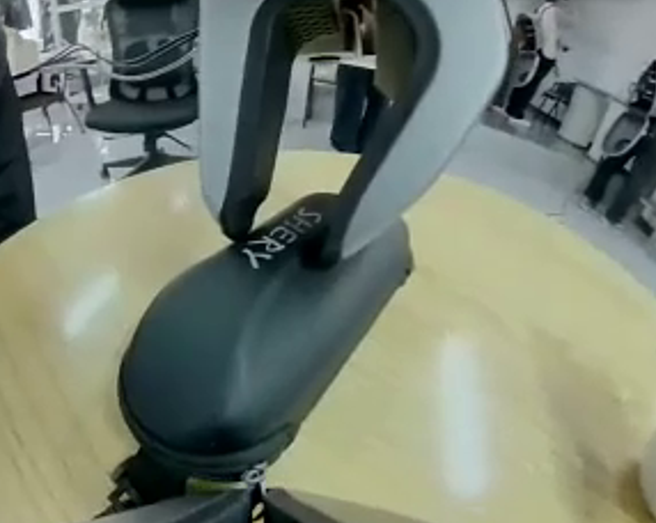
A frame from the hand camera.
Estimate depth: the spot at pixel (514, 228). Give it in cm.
The spot at pixel (514, 228) sits about 34.8 centimetres away.
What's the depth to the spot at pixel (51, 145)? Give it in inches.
I'd estimate 85.6 inches.
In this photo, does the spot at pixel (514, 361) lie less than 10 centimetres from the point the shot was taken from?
nope
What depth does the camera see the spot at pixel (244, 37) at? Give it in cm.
That's 11.8 centimetres.
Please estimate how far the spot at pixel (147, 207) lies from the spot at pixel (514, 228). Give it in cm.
It comes to 34.7 centimetres.
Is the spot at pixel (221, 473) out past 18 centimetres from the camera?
nope
